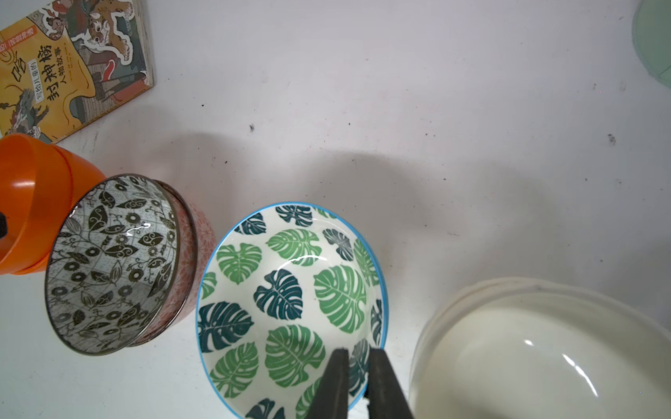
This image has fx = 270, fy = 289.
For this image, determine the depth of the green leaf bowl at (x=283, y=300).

That's 20.8 cm.

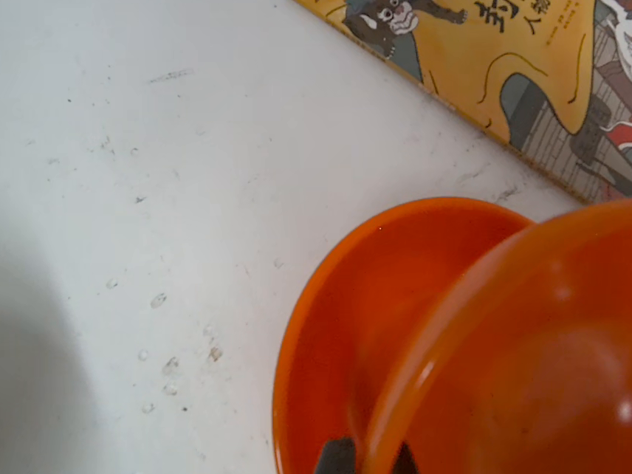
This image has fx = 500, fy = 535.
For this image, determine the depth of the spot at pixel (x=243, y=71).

That's 21.7 cm.

